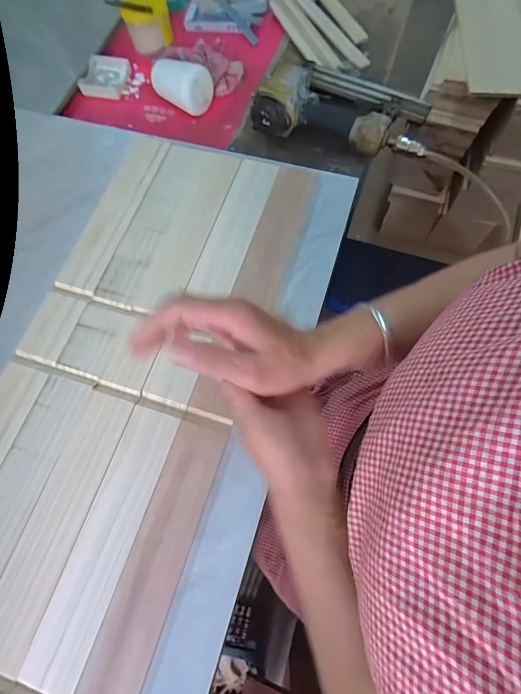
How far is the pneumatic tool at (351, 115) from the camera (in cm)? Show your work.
Edge pixels: (258, 88), (423, 122)
True span across the view ~ 24.9 cm
Span in the image = sqrt((423 - 258)**2 + (122 - 88)**2) = 168 px
Focal length ~ 350 px
Distance = focal length * true span / span in the image = 350 * 24.9 / 168 = 51.9 cm
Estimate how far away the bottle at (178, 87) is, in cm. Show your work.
Edge pixels: (151, 84), (213, 84)
True span across the view ~ 10.1 cm
Span in the image = 213 - 151 = 62 px
Distance = focal length * true span / span in the image = 350 * 10.1 / 62 = 57.0 cm
